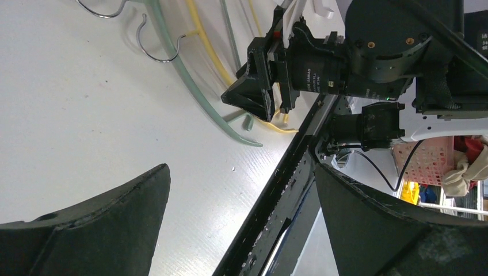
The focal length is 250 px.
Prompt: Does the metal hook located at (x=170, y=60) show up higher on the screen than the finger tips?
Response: Yes.

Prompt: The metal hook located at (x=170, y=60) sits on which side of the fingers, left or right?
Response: From what I can see, left.

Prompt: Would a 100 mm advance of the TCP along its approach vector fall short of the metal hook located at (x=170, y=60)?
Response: yes

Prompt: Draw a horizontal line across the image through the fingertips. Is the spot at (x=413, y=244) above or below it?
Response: The spot at (x=413, y=244) appears below the fingertips in the image.

